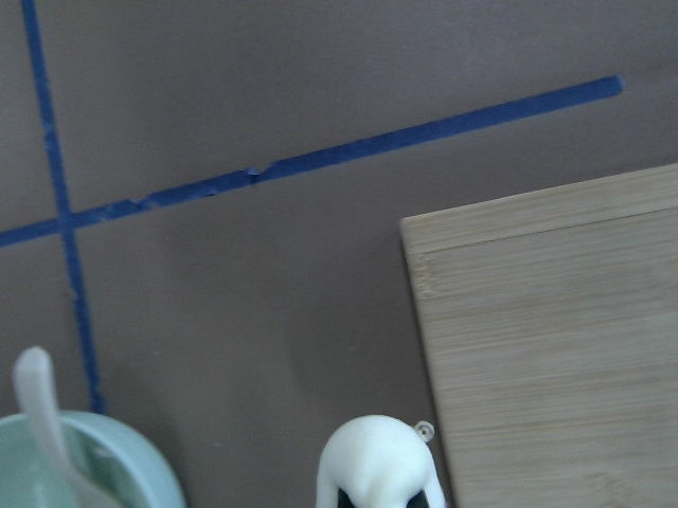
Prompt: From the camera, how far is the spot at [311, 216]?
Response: Approximately 27.4 centimeters.

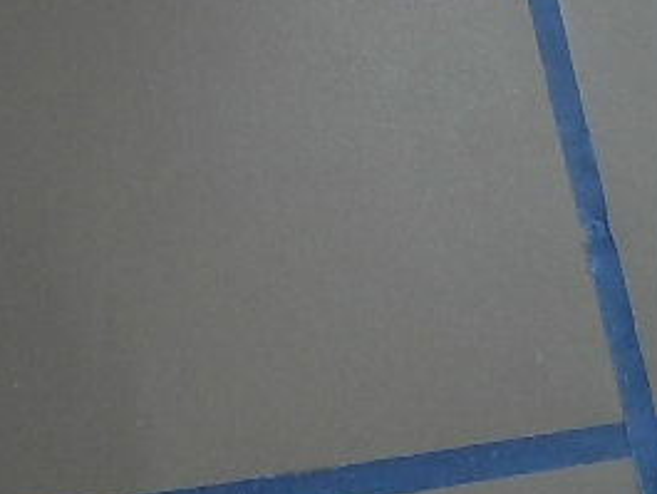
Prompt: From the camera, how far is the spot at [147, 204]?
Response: Approximately 31.2 centimeters.

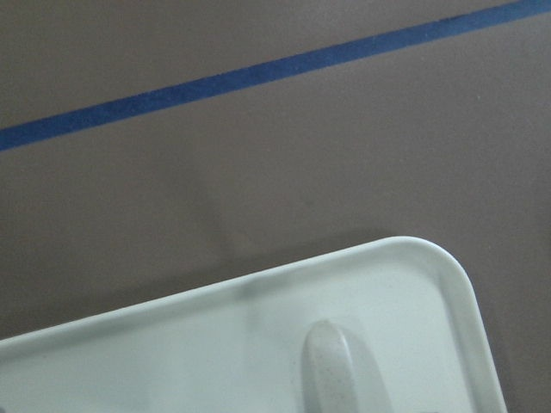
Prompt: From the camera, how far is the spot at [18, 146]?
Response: Approximately 17.9 centimeters.

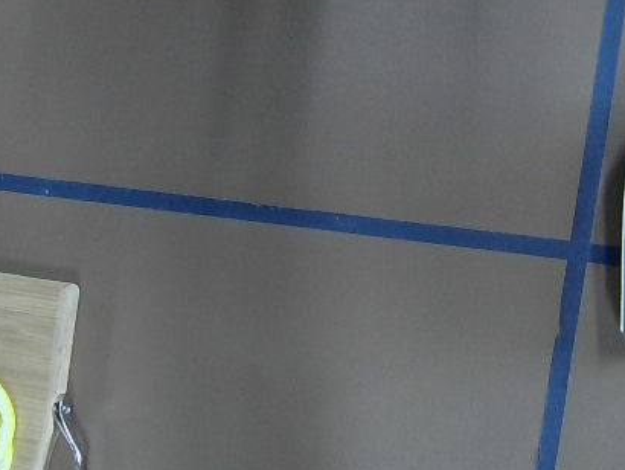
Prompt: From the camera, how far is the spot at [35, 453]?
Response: Approximately 37.2 centimeters.

